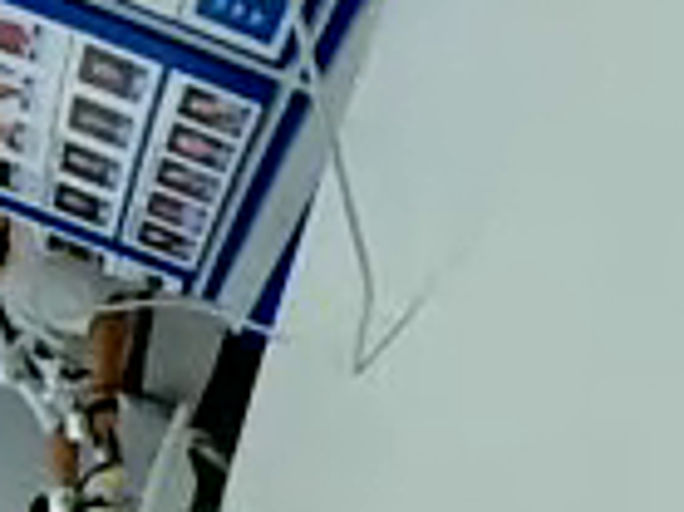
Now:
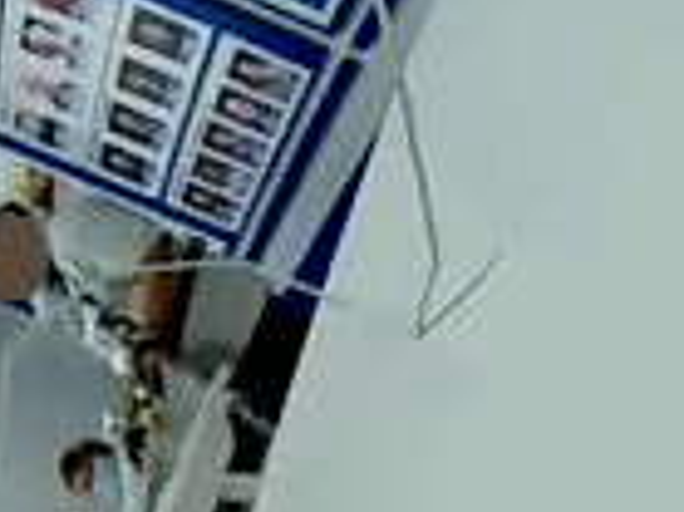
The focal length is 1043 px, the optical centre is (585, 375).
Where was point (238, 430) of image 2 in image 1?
[199, 469]
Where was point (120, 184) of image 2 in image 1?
[75, 224]
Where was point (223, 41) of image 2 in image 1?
[173, 78]
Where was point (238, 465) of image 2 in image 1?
[200, 503]
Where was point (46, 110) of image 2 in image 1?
[0, 152]
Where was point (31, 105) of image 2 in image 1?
out of view
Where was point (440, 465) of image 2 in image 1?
[378, 494]
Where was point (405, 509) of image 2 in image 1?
out of view
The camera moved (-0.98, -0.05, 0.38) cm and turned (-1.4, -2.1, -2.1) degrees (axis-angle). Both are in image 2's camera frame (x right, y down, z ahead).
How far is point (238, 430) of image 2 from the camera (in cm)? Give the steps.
In image 1: (199, 469)
Lens distortion: too large to triangulate
Estimated depth: about 219.4 cm
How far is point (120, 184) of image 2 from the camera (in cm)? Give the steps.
In image 1: (75, 224)
Lens distortion: too large to triangulate
Estimated depth: about 342.4 cm
